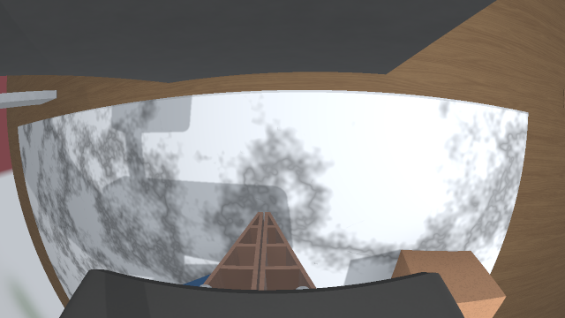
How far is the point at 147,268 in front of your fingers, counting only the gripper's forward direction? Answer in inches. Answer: around 2.6 in
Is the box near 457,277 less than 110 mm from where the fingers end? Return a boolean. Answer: false
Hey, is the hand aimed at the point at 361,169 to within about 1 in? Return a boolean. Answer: false
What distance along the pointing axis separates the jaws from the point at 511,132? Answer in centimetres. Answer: around 1.6 cm
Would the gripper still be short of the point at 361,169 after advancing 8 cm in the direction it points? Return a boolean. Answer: false
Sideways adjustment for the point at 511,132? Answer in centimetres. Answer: 21.9 cm right
